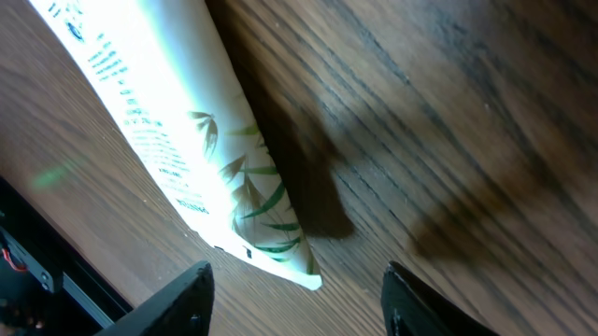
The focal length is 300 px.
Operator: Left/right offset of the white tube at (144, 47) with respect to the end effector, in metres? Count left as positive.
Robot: 0.037
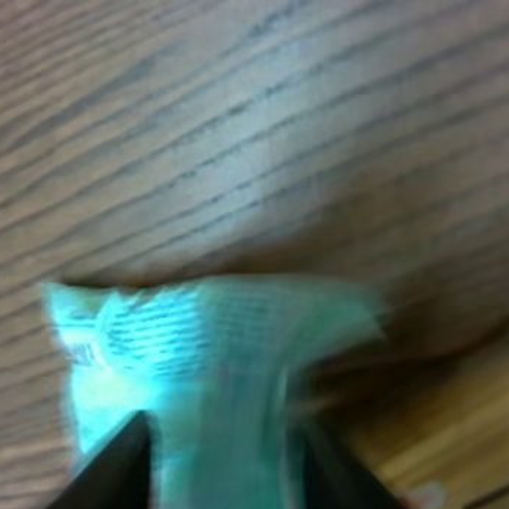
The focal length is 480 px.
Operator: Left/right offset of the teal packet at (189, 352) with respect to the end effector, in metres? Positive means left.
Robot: 0.013
